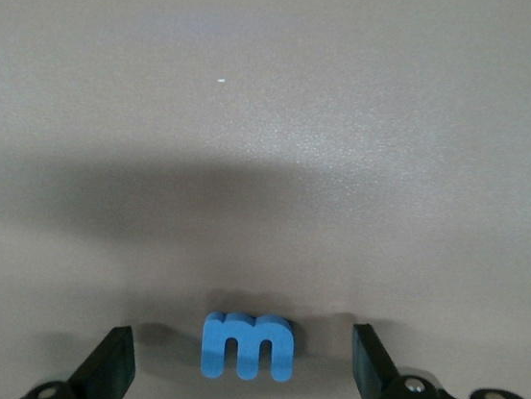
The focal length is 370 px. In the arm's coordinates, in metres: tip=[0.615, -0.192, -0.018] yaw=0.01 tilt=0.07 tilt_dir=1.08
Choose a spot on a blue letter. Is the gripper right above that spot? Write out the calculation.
Blue letter: at (246, 345)
Spot straight below the gripper: (243, 331)
Error right in the picture ≈ 0.001 m
Error up in the picture ≈ 0.004 m
Picture right, in the arm's axes = (cos(yaw), sin(yaw)) = (cos(0.01), sin(0.01)) = (1.000, 0.010)
Picture up, in the arm's axes = (-sin(yaw), cos(yaw)) = (-0.010, 1.000)
Move = error right × picture right + error up × picture up = 0.001 × (1.000, 0.010) + 0.004 × (-0.010, 1.000) = (0.001, 0.004) m
Target = tip + move = (0.615, -0.192) + (0.001, 0.004) = (0.616, -0.188) m
Distance to move = √(0.001² + 0.004²) = 0.004 m
Lined up (within 0.02 m)? 0.004 < 0.02, so yes
